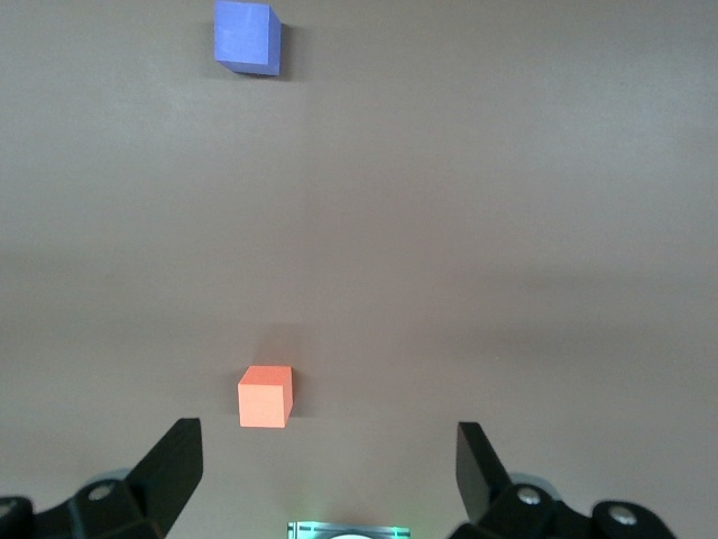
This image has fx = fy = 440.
Prompt: I need the actual distance from the point at (x=443, y=219) to the orange block at (x=265, y=398), not the on-screen one. In centimetres, please. Tell me briefly.
Response: Best guess: 33.2 cm.

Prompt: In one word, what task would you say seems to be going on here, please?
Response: Grasping

Prompt: Who's farther from the camera here, the purple block at (x=247, y=36) or the orange block at (x=265, y=398)? Answer in a sentence.
Response: I'd go with the orange block.

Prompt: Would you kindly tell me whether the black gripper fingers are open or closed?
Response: They are open

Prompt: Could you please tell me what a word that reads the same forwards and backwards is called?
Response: A word that reads the same in both directions is called a palindrome.

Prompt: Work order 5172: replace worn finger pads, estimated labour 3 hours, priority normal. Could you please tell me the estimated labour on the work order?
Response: The estimated labour is 3 hours.

Prompt: camera to the point at (x=10, y=313) distance pls
In centimetres, please. Tell me briefly.
Response: 61.8 cm or so.

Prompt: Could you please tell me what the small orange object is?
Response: A toy block

